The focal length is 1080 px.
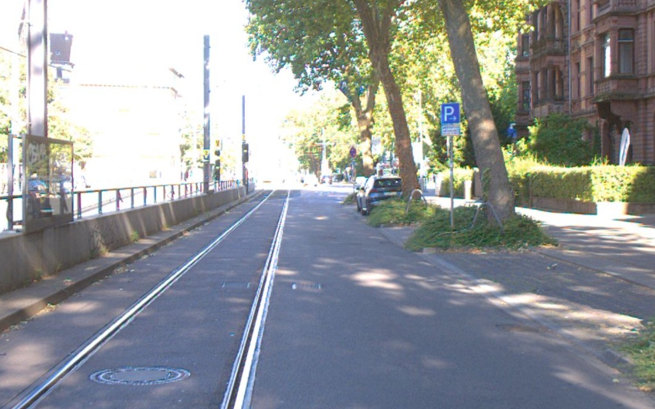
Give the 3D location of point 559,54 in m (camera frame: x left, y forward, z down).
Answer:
(-13.55, 63.09, -8.37)

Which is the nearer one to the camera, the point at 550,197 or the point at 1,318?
the point at 1,318

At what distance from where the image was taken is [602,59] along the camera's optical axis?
172 feet

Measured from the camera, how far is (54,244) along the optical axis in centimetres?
1531

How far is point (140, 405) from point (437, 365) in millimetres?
2729

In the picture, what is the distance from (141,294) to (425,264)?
656 cm

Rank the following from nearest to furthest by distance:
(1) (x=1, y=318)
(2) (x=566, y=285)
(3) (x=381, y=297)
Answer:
(1) (x=1, y=318), (3) (x=381, y=297), (2) (x=566, y=285)

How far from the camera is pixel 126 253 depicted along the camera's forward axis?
19.3 metres

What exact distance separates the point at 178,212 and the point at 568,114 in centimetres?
2507

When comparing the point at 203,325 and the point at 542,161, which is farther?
the point at 542,161

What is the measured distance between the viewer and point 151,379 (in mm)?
8288

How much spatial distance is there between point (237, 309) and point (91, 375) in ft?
13.4

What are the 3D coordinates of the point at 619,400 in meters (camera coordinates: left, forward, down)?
(-2.05, 7.63, 1.31)

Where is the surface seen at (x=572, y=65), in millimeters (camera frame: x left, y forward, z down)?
(-14147, 62437, -7694)

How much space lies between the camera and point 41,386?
794 centimetres

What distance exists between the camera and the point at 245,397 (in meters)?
7.47

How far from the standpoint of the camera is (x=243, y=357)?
9105 mm

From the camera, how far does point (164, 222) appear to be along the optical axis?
1117 inches

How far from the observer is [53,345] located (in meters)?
9.62

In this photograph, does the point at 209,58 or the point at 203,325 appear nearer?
the point at 203,325

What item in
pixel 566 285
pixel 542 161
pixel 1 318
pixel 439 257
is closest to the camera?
pixel 1 318

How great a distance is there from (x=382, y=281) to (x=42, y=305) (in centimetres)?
532

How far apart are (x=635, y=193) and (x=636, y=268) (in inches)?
826
